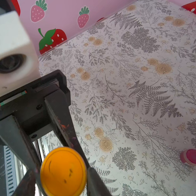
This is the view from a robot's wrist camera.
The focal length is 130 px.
[request] the depth at the orange lid at x=63, y=177?
[A] 123 mm [B] 52 mm [C] 189 mm [D] 80 mm
[reply] D
[request] How far are pixel x=84, y=78 and pixel x=137, y=144 from each other?
[A] 146 mm [B] 287 mm
[reply] B
[request] how far away is pixel x=107, y=62 from the camera in this shot
[A] 882 mm [B] 575 mm
[reply] B
[request] Pixel x=93, y=47 is how far from the camera?
[A] 625 mm [B] 71 mm [C] 147 mm [D] 303 mm
[reply] A
